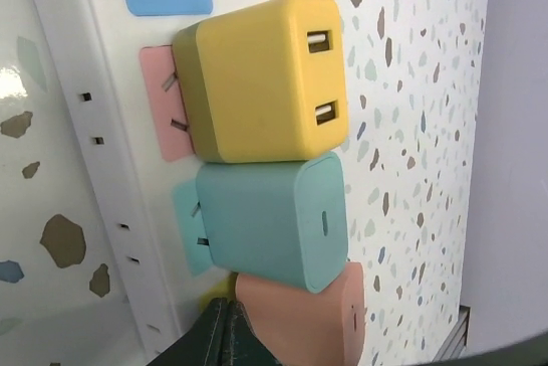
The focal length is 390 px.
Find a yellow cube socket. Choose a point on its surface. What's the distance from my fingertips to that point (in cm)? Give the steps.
Where the fingertips would meet: pixel (225, 307), depth ≈ 14.8 cm
Yellow cube socket: pixel (259, 68), depth ≈ 10.5 cm
Forward = object depth − fingertip depth = 10.5 − 14.8 = -4.3 cm
Right of the fingertips ≈ 1.1 cm
Down from the fingertips ≈ -7.1 cm
Total distance = √(forward² + right² + down²) = √((-4.3)² + 1.1² + (-7.1)²) = 8.4 cm
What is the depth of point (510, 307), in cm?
60.8
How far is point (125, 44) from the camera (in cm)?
10.9
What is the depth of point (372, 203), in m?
0.32
